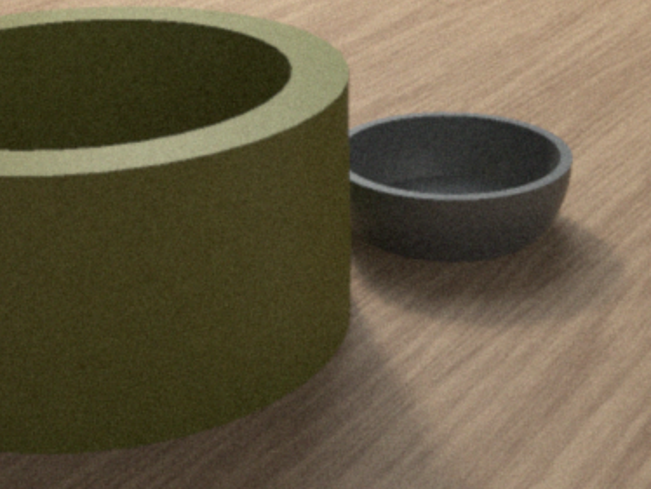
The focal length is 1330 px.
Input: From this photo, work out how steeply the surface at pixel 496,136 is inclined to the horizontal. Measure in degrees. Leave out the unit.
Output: 84
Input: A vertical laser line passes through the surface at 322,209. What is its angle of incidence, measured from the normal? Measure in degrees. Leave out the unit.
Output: 90
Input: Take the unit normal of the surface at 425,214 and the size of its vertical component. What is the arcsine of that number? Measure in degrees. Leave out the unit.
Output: 6
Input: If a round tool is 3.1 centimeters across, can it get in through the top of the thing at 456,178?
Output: Yes.
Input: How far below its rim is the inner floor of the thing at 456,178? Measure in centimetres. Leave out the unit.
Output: 1.4
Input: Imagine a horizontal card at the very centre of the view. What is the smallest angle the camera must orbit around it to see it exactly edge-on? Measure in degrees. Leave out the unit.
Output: 25
